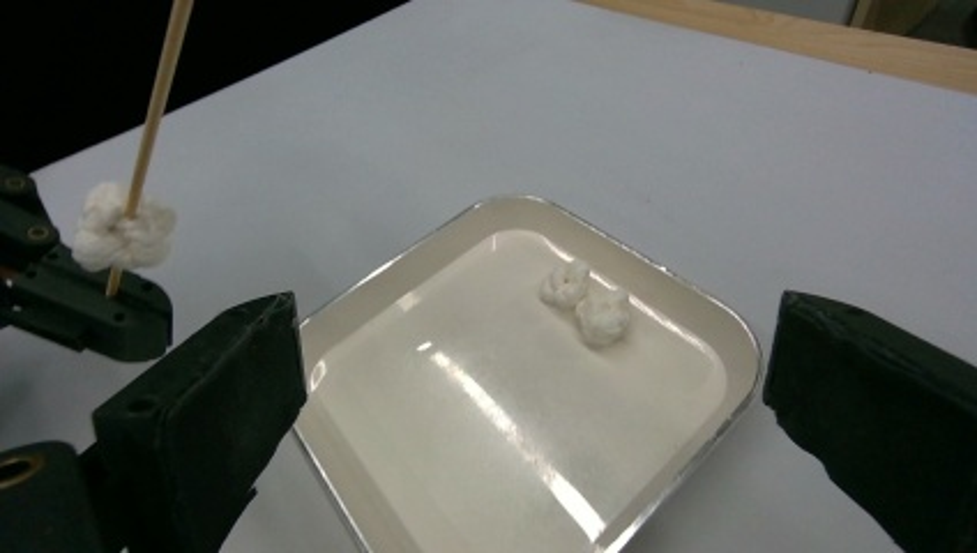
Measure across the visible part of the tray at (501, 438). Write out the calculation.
Real size ~ 15.2 cm
Opposite edges: (344, 511), (686, 284)
Size in the image = sqrt((686 - 344)**2 + (511 - 284)**2) = 410 px
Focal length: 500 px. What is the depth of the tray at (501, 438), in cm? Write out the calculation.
Distance = focal length * real size / size in the image = 500 * 15.2 / 410 = 18.5 cm
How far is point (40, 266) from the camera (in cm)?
15.2
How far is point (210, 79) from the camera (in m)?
0.884
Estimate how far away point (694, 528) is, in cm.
15.7
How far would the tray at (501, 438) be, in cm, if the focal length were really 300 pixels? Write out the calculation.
Distance = focal length * real size / size in the image = 300 * 15.2 / 410 = 11.1 cm
